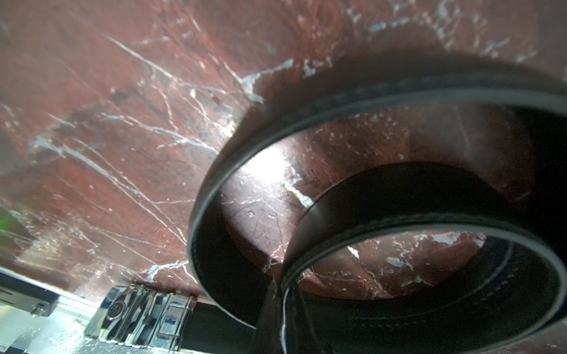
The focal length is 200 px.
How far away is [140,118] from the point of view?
8.7cm

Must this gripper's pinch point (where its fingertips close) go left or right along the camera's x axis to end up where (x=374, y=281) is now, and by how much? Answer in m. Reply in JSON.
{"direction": "right", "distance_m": 0.066}

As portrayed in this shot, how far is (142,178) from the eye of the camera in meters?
0.109

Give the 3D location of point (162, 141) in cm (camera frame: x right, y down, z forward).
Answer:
(-5.6, -1.5, 9.3)

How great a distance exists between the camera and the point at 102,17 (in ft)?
0.219

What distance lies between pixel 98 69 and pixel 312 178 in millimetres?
97

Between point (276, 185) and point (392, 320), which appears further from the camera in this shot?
point (392, 320)

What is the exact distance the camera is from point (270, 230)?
12.3cm

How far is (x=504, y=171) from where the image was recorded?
82 millimetres

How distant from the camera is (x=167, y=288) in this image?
0.195 m

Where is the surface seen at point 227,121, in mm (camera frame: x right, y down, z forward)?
(-23, -22, 83)

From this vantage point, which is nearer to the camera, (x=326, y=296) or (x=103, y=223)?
(x=103, y=223)

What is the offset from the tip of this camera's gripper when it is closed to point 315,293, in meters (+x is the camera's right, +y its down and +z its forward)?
(0.026, 0.039, 0.067)

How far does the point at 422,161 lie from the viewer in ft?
0.275

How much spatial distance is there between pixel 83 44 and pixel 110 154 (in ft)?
0.158

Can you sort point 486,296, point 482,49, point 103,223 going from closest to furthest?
point 482,49 < point 486,296 < point 103,223

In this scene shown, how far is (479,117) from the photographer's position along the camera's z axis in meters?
0.071

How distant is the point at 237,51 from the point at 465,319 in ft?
0.603

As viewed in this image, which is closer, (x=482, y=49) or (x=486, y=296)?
(x=482, y=49)

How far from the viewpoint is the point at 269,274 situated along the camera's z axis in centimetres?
15.4

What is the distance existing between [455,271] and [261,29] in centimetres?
16.5

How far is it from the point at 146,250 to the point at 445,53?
0.204 meters

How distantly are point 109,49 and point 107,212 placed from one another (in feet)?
0.340

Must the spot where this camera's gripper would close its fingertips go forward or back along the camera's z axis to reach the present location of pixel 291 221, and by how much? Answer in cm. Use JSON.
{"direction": "forward", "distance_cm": 2.0}

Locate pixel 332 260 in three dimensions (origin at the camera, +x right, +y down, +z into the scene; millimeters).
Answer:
(34, 53, 134)

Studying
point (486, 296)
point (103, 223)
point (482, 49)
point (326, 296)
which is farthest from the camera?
point (326, 296)

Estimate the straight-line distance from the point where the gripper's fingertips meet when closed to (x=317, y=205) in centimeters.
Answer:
4.1
